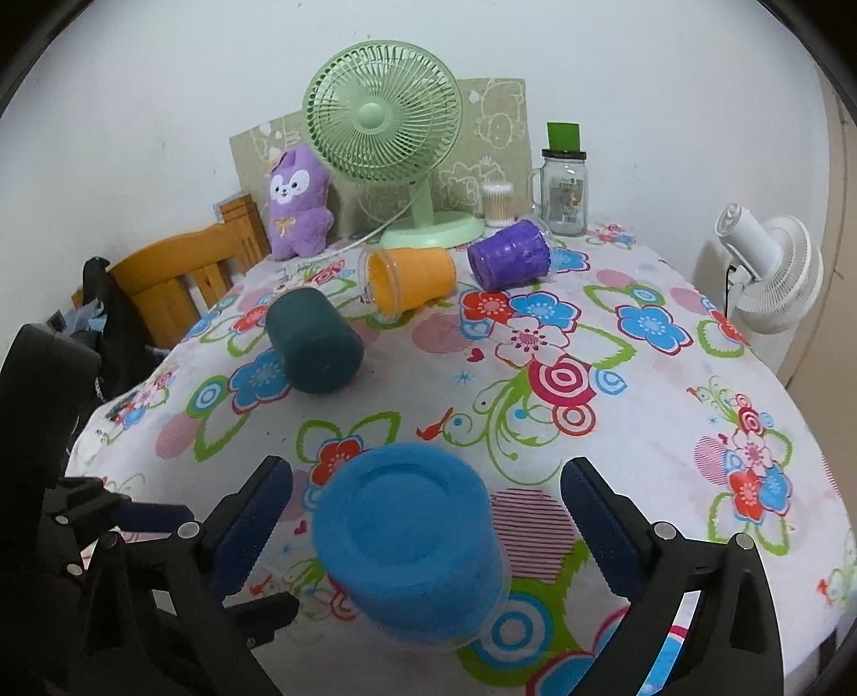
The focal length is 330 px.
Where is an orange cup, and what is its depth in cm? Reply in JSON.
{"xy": [403, 279], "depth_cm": 29.1}
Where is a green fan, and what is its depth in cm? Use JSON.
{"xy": [382, 107], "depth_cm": 31.0}
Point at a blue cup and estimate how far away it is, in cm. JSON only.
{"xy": [403, 532], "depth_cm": 8.4}
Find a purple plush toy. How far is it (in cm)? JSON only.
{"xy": [299, 216], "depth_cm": 51.8}
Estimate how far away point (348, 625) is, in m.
0.121
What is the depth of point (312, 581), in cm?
14.1
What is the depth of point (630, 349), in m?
0.245
